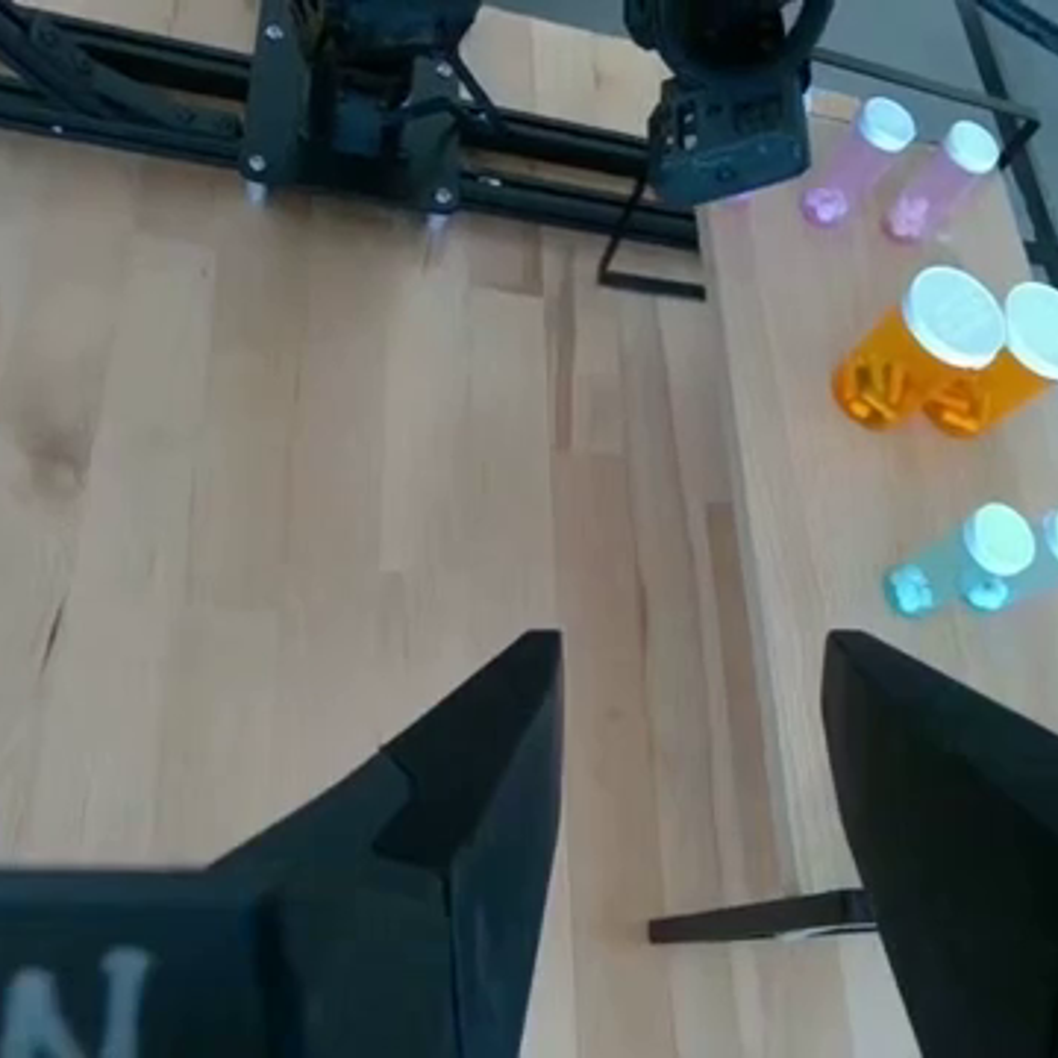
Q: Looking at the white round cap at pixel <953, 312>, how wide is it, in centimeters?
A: 4.6 cm
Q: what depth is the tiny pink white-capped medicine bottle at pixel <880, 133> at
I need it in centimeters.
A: 44.0 cm
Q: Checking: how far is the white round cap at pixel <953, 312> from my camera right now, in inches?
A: 15.4 in
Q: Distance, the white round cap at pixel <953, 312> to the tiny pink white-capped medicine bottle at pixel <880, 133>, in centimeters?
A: 10.8 cm
